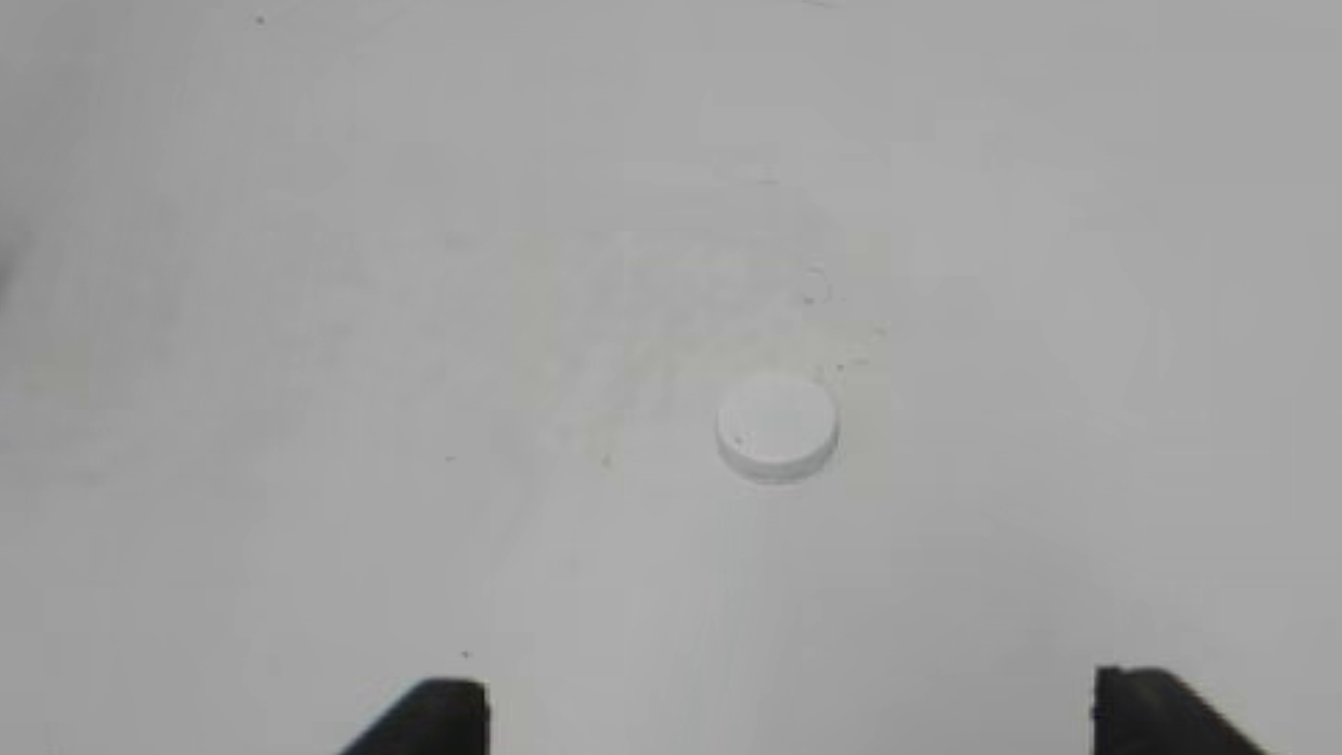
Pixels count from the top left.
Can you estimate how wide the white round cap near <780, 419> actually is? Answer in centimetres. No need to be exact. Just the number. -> 4
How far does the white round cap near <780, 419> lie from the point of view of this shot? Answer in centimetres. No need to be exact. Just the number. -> 44
